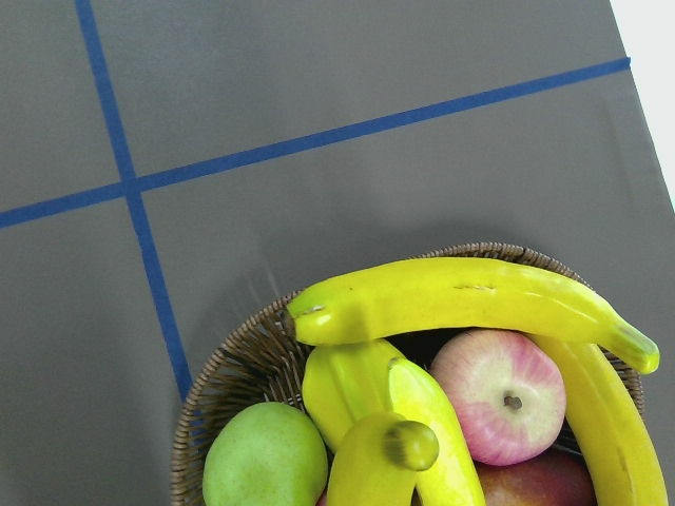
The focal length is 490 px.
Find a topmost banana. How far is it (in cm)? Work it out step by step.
Pixel: (416, 294)
Edge pixels: (302, 292), (624, 321)
Apparent span = √((624 - 302)² + (321 - 292)²) = 323 px
Real span ≈ 18.0 cm
Distance = focal length · real span / apparent span = 490 · 18.0 / 323 = 27.3 cm
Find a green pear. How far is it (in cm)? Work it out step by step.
Pixel: (266, 459)
Edge pixels: (208, 453), (326, 453)
Apparent span = 326 - 208 = 118 px
Real span ≈ 6.4 cm
Distance = focal length · real span / apparent span = 490 · 6.4 / 118 = 26.6 cm
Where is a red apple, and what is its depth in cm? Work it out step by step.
Pixel: (502, 385)
Edge pixels: (474, 330), (536, 454)
Apparent span = √((536 - 474)² + (454 - 330)²) = 139 px
Real span ≈ 7.9 cm
Distance = focal length · real span / apparent span = 490 · 7.9 / 139 = 27.8 cm
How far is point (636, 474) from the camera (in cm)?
27.6
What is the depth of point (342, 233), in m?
0.346
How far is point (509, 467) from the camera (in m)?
0.291
